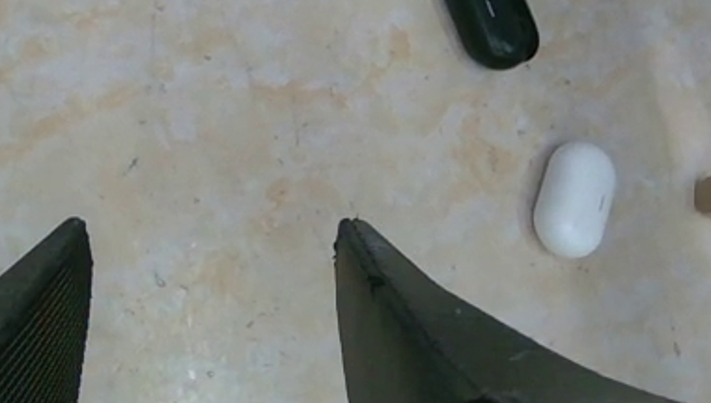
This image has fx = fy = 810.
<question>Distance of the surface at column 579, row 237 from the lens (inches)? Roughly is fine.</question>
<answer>About 18 in.</answer>
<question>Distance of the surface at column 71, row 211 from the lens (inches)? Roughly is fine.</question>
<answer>About 13 in.</answer>
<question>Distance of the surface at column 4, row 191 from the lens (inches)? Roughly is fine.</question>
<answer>About 13 in.</answer>
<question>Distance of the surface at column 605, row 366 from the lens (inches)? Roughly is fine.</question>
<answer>About 19 in.</answer>
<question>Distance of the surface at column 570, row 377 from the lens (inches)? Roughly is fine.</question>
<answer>About 3 in.</answer>
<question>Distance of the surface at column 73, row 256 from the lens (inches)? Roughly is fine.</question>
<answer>About 5 in.</answer>
